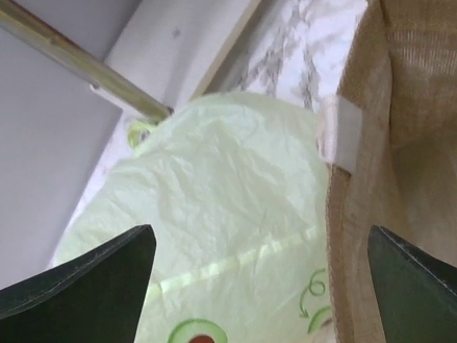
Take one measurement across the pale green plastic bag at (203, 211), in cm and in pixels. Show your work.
Physical span: about 22.5 cm
Edge pixels: (148, 137), (300, 340)
Span in the image = sqrt((300 - 148)^2 + (340 - 137)^2) = 254 px
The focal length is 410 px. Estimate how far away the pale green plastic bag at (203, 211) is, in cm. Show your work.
Distance = focal length * physical span / span in the image = 410 * 22.5 / 254 = 36.3 cm
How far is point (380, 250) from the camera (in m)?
0.131
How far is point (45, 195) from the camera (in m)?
0.614
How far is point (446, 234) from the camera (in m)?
0.406
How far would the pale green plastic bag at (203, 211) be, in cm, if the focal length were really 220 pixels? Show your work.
Distance = focal length * physical span / span in the image = 220 * 22.5 / 254 = 19.5 cm
